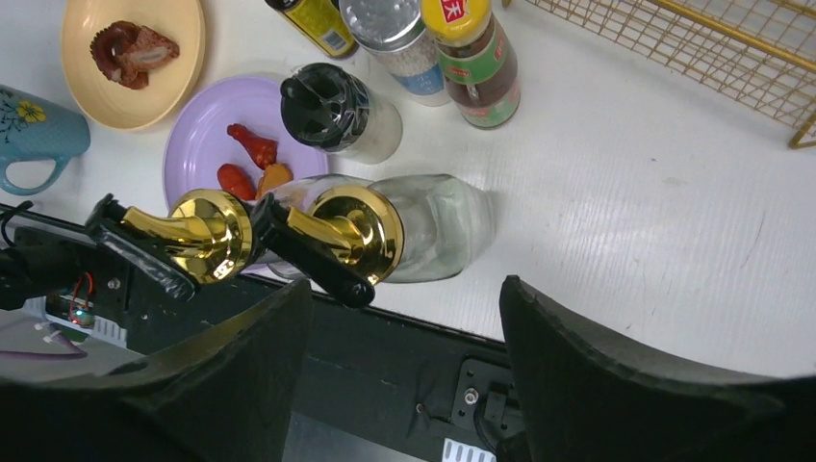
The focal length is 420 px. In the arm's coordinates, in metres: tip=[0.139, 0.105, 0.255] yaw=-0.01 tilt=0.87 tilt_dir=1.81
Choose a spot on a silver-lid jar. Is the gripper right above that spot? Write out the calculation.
Silver-lid jar: at (386, 26)
Where the gripper would land: (404, 284)
Error right in the picture ≈ -0.039 m
Error up in the picture ≈ 0.136 m
Picture right, in the arm's axes = (cos(yaw), sin(yaw)) = (cos(-0.01), sin(-0.01)) = (1.000, -0.010)
Picture up, in the arm's axes = (-sin(yaw), cos(yaw)) = (0.010, 1.000)
Move = error right × picture right + error up × picture up = -0.039 × (1.000, -0.010) + 0.136 × (0.010, 1.000) = (-0.038, 0.136) m
Target = tip + move = (0.139, 0.105) + (-0.038, 0.136) = (0.101, 0.241) m
Distance to move = √((-0.038)² + 0.136²) = 0.141 m
Lined up (within 0.02 m)? 0.141 ≥ 0.02, so no
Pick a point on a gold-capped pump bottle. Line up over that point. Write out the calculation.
Gold-capped pump bottle: at (346, 231)
Where the gripper would land: (404, 284)
Error right in the picture ≈ -0.010 m
Error up in the picture ≈ 0.020 m
Picture right, in the arm's axes = (cos(yaw), sin(yaw)) = (cos(-0.01), sin(-0.01)) = (1.000, -0.010)
Picture up, in the arm's axes = (-sin(yaw), cos(yaw)) = (0.010, 1.000)
Move = error right × picture right + error up × picture up = -0.010 × (1.000, -0.010) + 0.020 × (0.010, 1.000) = (-0.010, 0.020) m
Target = tip + move = (0.139, 0.105) + (-0.010, 0.020) = (0.129, 0.125) m
Distance to move = √((-0.010)² + 0.020²) = 0.022 m
Already lined up (within 0.02 m)? 0.022 ≥ 0.02, so no
